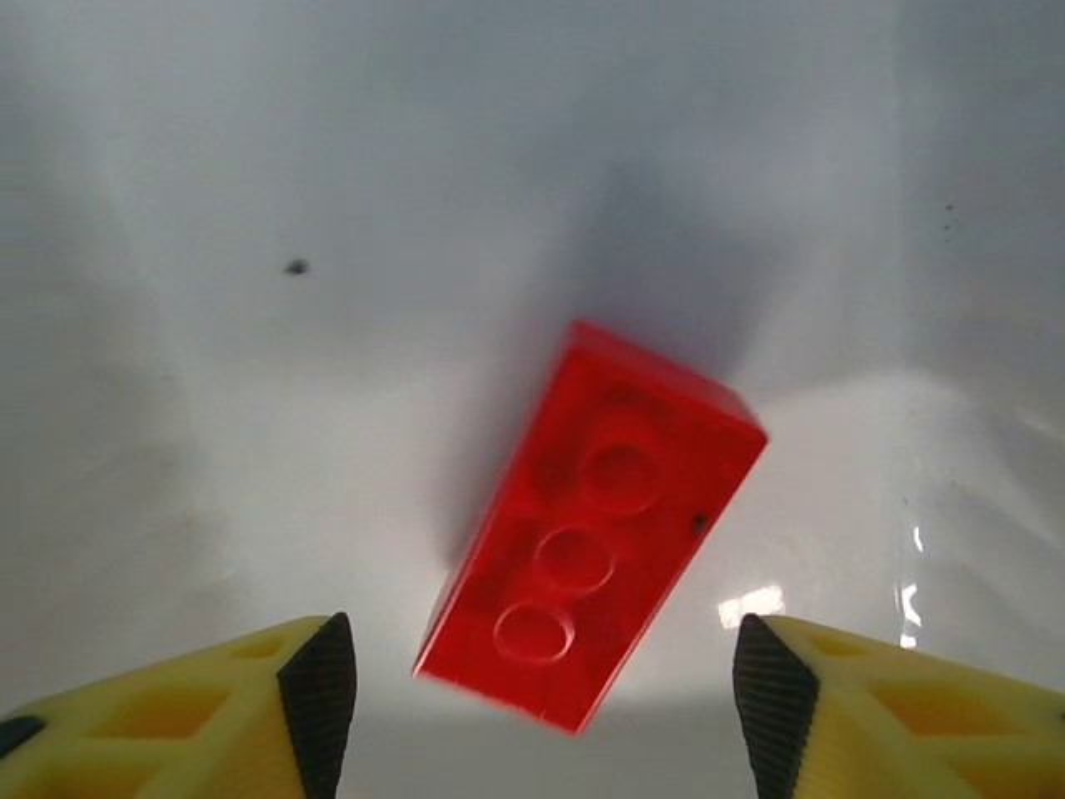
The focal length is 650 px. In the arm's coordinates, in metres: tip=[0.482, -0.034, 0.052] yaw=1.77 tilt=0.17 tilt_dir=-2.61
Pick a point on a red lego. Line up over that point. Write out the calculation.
Red lego: pixel (591, 525)
Spot straight below the gripper: (548, 599)
Offset right in the image ≈ 0.007 m
Offset up in the image ≈ 0.014 m
Image right, in the arm's axes = (cos(yaw), sin(yaw)) = (cos(1.77), sin(1.77)) = (-0.198, 0.980)
Image up, in the arm's axes = (-sin(yaw), cos(yaw)) = (-0.980, -0.198)
Move = offset right × image right + offset up × image up = 0.007 × (-0.198, 0.980) + 0.014 × (-0.980, -0.198) = (-0.015, 0.004) m
Goal = tip + move = (0.482, -0.034) + (-0.015, 0.004) = (0.467, -0.030) m
Length of the move = √((-0.015)² + 0.004²) = 0.016 m
Lined up to begin with (within 0.02 m)? 0.016 < 0.02, so yes
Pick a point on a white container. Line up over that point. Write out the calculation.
White container: pixel (250, 200)
Spot straight below the gripper: (548, 599)
Offset right in the image ≈ -0.051 m
Offset up in the image ≈ 0.062 m
Image right, in the arm's axes = (cos(yaw), sin(yaw)) = (cos(1.77), sin(1.77)) = (-0.198, 0.980)
Image up, in the arm's axes = (-sin(yaw), cos(yaw)) = (-0.980, -0.198)
Move = offset right × image right + offset up × image up = -0.051 × (-0.198, 0.980) + 0.062 × (-0.980, -0.198) = (-0.051, -0.062) m
Goal = tip + move = (0.482, -0.034) + (-0.051, -0.062) = (0.431, -0.096) m
Length of the move = √((-0.051)² + (-0.062)²) = 0.080 m
Lined up to begin with (within 0.02 m)? 0.080 ≥ 0.02, so no
